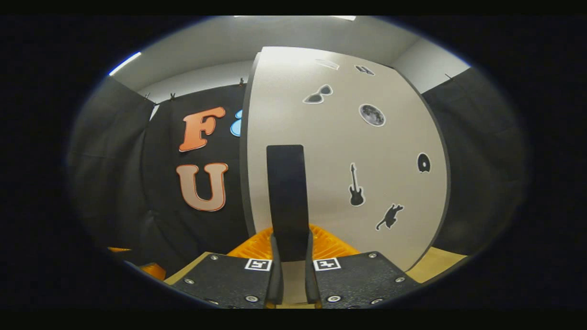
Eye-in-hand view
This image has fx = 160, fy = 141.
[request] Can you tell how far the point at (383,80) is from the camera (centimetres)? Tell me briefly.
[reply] The depth of the point at (383,80) is 22.4cm.
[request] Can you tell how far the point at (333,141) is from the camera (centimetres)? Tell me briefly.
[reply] The depth of the point at (333,141) is 16.7cm.
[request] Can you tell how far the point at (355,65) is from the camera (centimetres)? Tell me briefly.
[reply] The depth of the point at (355,65) is 22.7cm.
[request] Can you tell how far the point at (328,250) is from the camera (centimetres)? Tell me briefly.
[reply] The depth of the point at (328,250) is 8.5cm.
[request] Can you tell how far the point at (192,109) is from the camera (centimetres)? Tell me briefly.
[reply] The depth of the point at (192,109) is 84.0cm.
